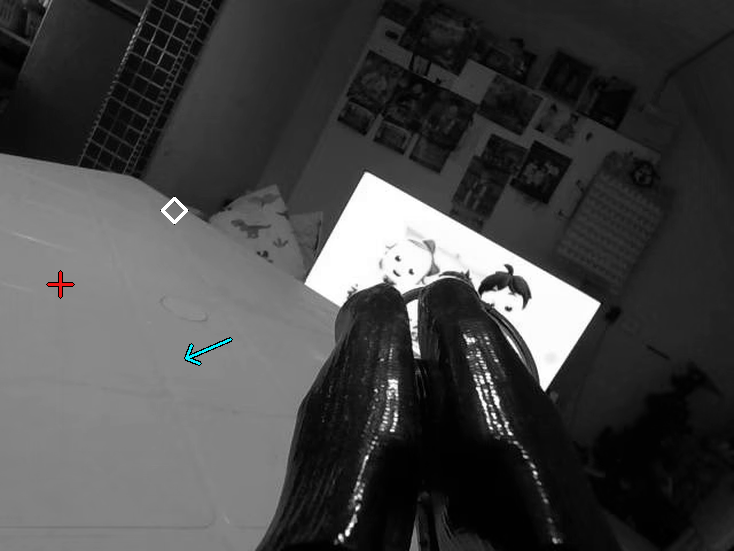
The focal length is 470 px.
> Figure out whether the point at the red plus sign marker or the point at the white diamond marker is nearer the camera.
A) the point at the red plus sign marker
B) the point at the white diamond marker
A)
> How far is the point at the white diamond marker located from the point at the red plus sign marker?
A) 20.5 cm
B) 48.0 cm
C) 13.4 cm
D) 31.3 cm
B)
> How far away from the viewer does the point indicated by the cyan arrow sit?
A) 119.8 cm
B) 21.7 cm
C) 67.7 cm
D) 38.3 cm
D)
